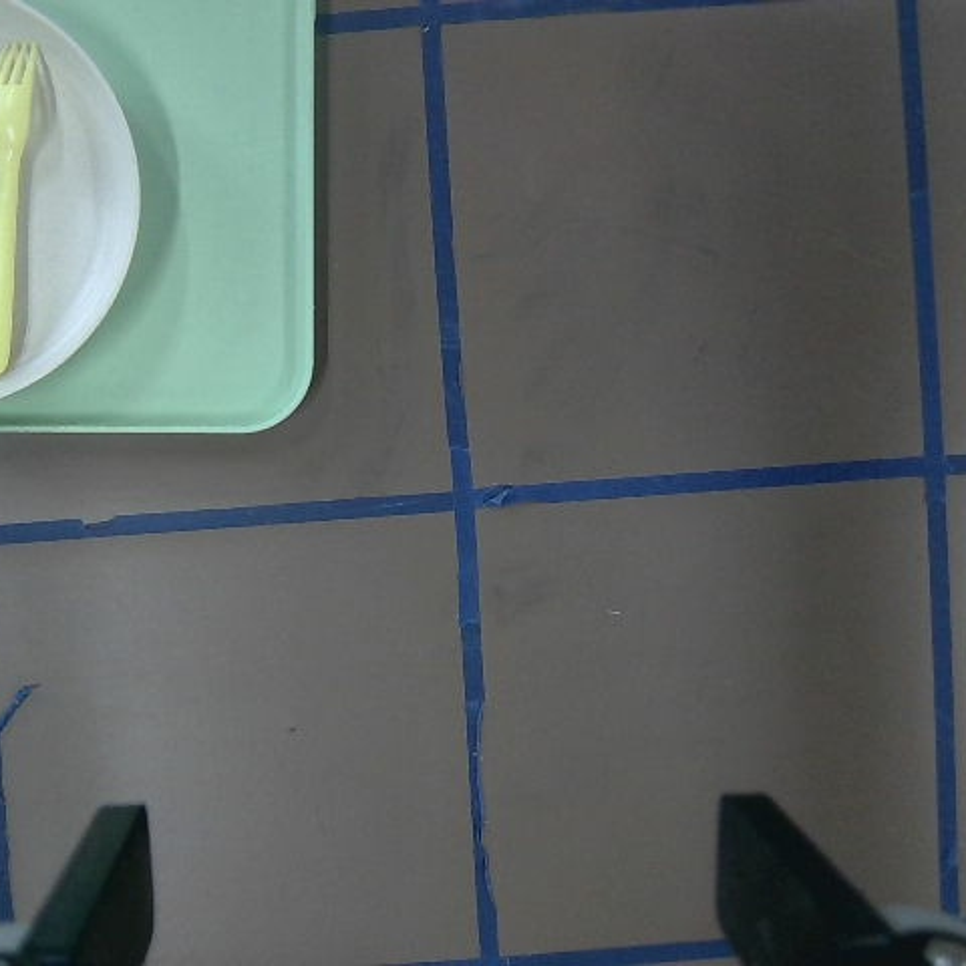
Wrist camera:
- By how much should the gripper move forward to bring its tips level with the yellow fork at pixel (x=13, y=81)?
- To be level with the yellow fork at pixel (x=13, y=81), the gripper must still advance 30.0 cm.
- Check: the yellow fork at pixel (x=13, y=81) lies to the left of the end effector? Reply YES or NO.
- YES
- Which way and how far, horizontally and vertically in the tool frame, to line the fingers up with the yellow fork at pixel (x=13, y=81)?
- The alignment correction needed for the yellow fork at pixel (x=13, y=81) in the gripper frame is 17.7 cm left and 21.8 cm up.
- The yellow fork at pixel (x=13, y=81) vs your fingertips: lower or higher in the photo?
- The yellow fork at pixel (x=13, y=81) is higher in the photo.
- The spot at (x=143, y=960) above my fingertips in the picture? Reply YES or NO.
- NO.
